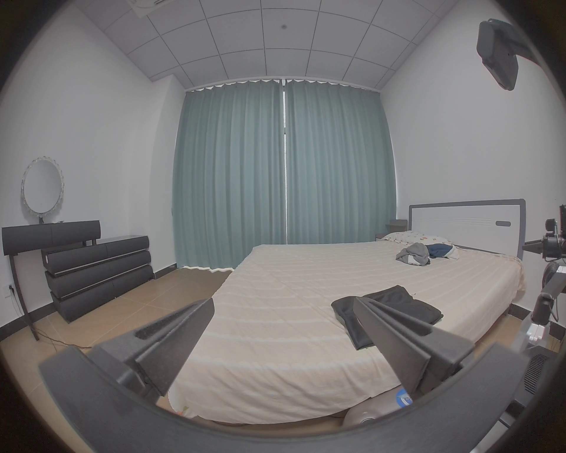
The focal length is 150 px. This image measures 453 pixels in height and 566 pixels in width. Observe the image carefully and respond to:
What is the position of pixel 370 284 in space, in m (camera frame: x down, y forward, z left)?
(0.263, 0.609, -0.403)

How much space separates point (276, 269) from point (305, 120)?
80.24 inches

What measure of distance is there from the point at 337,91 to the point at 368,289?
277.3cm

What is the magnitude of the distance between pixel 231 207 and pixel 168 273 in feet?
4.12

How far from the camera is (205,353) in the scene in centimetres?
26.1

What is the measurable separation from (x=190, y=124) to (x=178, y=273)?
218.8 cm

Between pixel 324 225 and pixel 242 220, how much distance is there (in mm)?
1071

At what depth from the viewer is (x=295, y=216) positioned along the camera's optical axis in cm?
194.7

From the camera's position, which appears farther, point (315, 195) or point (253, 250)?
point (315, 195)

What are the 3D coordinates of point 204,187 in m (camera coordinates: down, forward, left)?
(-0.528, 1.906, 1.056)

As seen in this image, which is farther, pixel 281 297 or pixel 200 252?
pixel 200 252

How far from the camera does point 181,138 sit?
6.063 feet

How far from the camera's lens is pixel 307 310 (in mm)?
459

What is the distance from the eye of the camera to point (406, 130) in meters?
1.54

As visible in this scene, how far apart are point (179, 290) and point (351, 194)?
2.36 meters

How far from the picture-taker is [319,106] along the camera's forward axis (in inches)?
73.17

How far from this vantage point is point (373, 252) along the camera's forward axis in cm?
117.3

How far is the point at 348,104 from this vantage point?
73.11 inches

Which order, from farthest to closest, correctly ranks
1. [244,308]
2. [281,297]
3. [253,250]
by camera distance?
1. [253,250]
2. [281,297]
3. [244,308]

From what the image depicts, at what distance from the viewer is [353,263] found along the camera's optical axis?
3.059ft

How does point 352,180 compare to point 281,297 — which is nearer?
point 281,297

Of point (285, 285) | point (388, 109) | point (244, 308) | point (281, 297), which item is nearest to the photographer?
point (244, 308)

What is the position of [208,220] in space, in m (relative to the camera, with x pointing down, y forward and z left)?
(-0.087, 1.933, 0.990)
